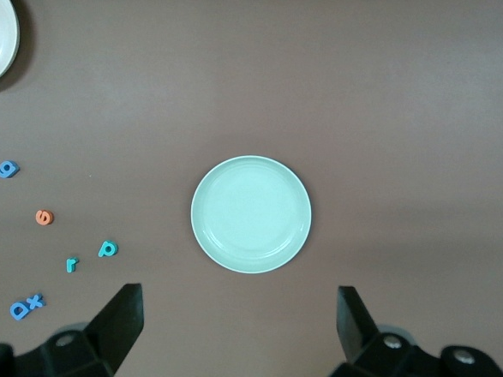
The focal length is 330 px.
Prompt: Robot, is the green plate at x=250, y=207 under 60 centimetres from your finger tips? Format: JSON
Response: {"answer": true}

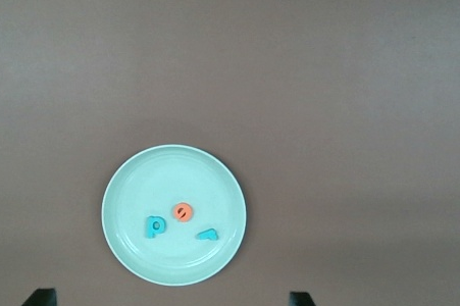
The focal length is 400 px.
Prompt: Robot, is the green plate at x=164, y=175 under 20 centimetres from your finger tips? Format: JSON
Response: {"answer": false}

